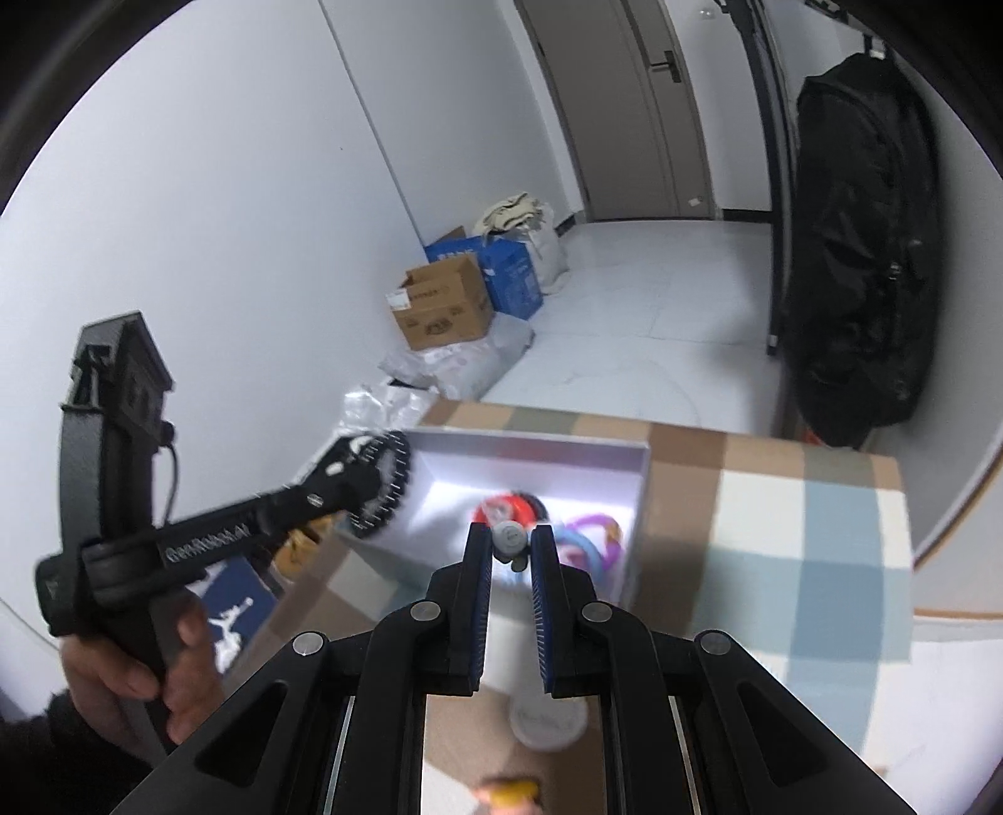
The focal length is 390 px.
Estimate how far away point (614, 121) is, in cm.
163.5
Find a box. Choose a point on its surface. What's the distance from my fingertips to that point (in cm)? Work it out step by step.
Where the fingertips would meet: pixel (515, 542), depth ≈ 12.9 cm
Box: pixel (440, 304), depth ≈ 106.1 cm
Ahead = object depth − fingertip depth = 106.1 − 12.9 = 93.2 cm
Right of the fingertips ≈ -20.8 cm
Down from the fingertips ≈ -41.6 cm
Distance = √(ahead² + right² + down²) = √(93.2² + (-20.8)² + (-41.6)²) = 104.2 cm
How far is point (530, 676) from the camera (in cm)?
18.5
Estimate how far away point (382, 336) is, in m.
1.163
